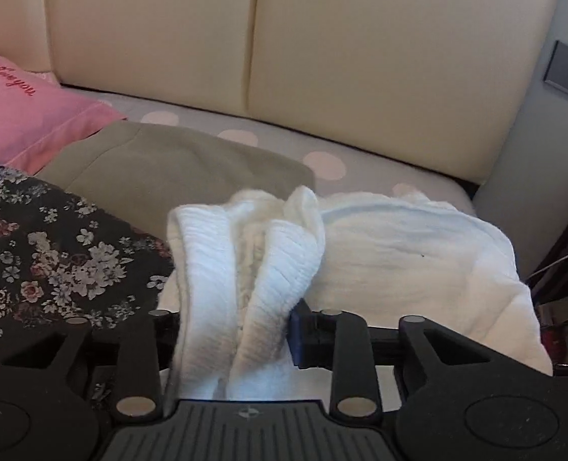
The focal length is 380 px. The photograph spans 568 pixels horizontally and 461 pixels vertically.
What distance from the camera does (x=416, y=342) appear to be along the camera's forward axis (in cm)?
8.4

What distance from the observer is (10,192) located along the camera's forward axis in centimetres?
28.7

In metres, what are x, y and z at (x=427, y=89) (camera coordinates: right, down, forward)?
(0.230, -0.216, 0.529)

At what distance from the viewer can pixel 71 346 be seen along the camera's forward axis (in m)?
0.074

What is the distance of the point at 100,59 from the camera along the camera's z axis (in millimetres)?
617

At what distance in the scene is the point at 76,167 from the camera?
352 mm

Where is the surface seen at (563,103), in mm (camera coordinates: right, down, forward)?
(541, -226, 538)

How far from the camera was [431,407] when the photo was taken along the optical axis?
60 mm

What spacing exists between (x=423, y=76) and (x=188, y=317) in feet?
1.779

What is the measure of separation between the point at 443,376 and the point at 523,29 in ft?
1.900

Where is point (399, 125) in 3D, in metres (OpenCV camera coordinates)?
(0.194, -0.171, 0.585)

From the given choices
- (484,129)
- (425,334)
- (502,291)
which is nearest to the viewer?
(425,334)

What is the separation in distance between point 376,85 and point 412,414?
567mm

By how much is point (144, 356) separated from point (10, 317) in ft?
0.690

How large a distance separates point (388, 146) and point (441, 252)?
1.573 ft

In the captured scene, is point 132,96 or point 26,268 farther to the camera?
point 132,96

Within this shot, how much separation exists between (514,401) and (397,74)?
558 mm

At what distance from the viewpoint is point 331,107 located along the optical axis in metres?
0.594

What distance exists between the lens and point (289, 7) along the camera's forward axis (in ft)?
1.605

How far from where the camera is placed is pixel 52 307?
23.2 centimetres

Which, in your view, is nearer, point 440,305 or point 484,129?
point 440,305

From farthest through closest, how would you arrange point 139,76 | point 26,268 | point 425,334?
point 139,76 → point 26,268 → point 425,334

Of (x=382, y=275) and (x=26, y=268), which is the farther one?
(x=26, y=268)
